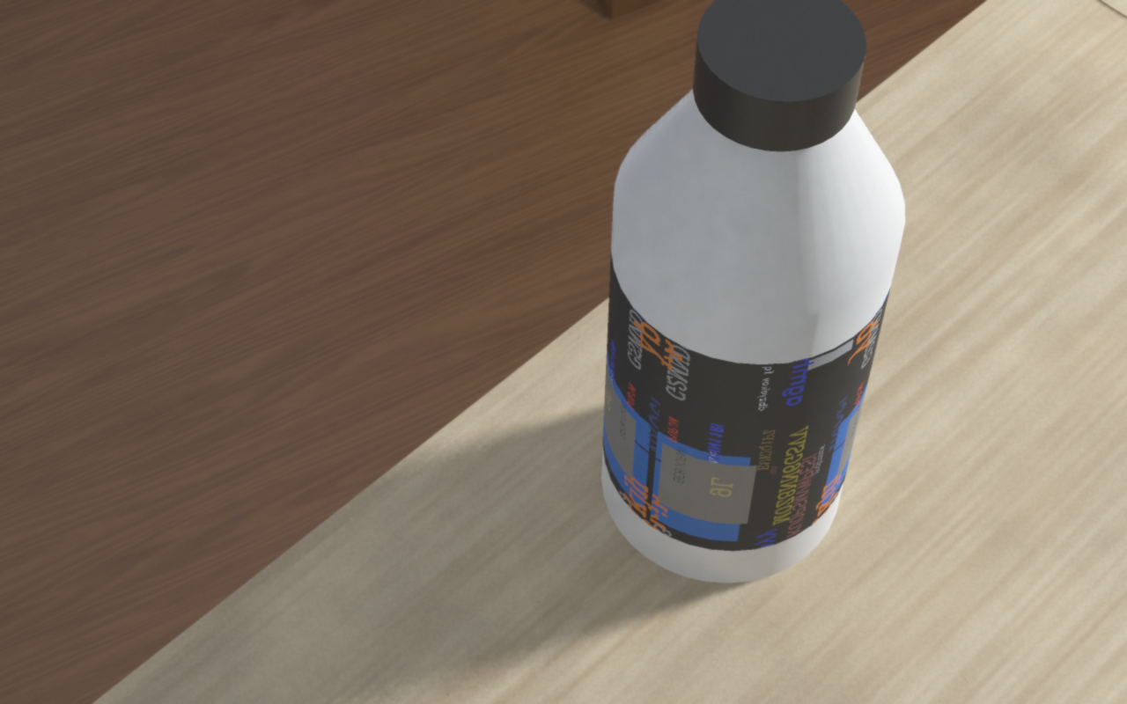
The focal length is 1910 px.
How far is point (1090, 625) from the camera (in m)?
0.437
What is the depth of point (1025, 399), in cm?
47.3
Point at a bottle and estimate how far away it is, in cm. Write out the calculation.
Location: (747, 295)
Edge pixels: (610, 282), (887, 297)
Size in the image = sqrt((887 - 610)**2 + (297 - 282)**2) = 277 px
Actual size ~ 5.5 cm
Depth = focal length * actual size / size in the image = 1910 * 5.5 / 277 = 37.9 cm
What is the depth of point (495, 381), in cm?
198.1
